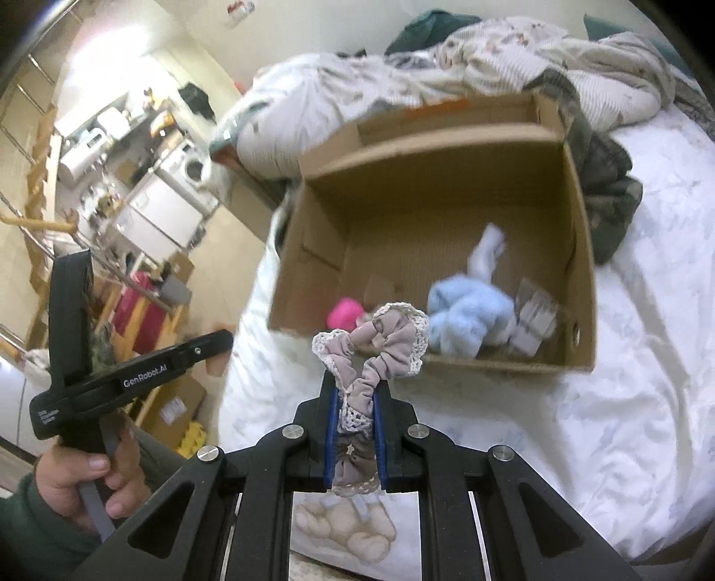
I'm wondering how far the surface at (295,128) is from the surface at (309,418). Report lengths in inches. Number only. 22.6
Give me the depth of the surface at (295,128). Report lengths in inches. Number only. 18.6
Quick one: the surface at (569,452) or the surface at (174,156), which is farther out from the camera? surface at (174,156)
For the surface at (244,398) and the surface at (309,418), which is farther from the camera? surface at (244,398)
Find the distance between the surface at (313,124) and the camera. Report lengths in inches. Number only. 18.7
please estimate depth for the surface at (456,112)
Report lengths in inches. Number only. 11.7
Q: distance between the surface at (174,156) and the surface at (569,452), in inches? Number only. 129.3
